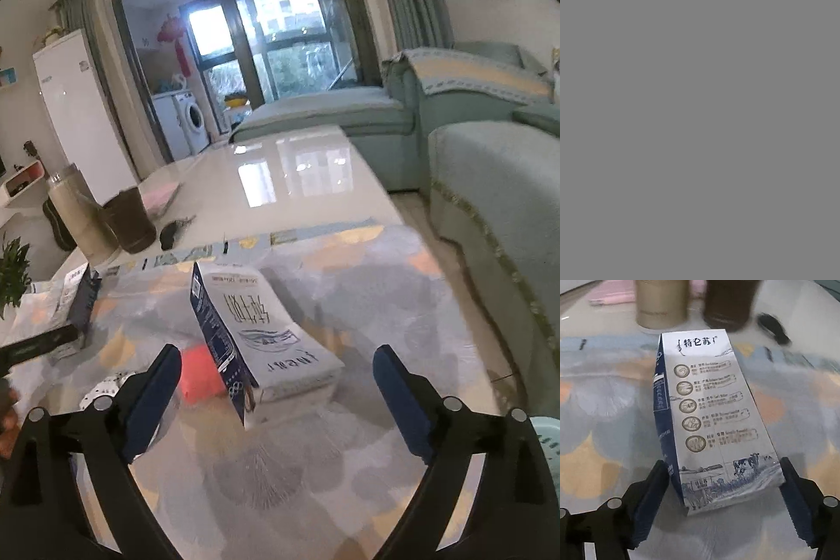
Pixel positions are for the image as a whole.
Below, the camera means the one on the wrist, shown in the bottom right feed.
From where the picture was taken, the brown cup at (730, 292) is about 20 centimetres away.
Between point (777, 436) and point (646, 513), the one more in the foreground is point (646, 513).
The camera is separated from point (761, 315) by 26 centimetres.
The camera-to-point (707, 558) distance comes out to 10 centimetres.
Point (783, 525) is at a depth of 11 centimetres.
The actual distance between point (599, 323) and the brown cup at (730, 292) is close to 18 centimetres.
